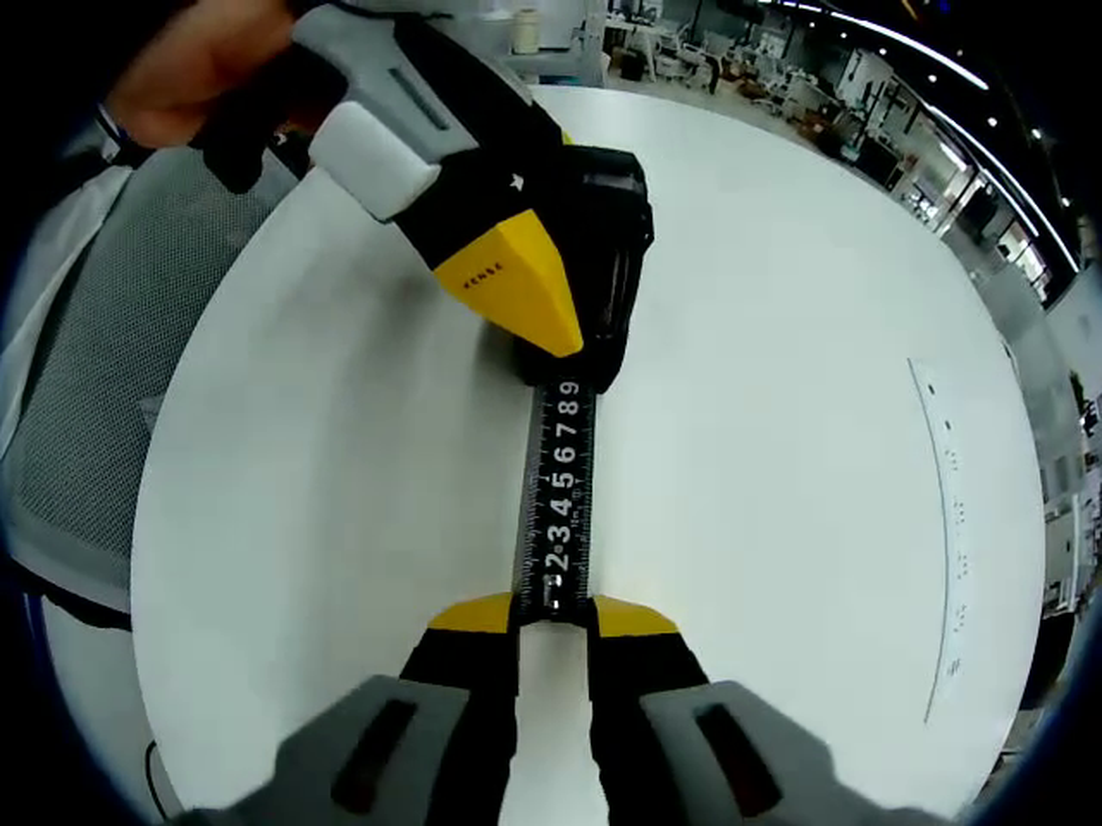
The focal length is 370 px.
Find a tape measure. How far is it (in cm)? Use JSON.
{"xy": [557, 506], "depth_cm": 12.5}
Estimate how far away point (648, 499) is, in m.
0.142
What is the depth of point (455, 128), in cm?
6.5
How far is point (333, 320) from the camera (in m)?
0.170
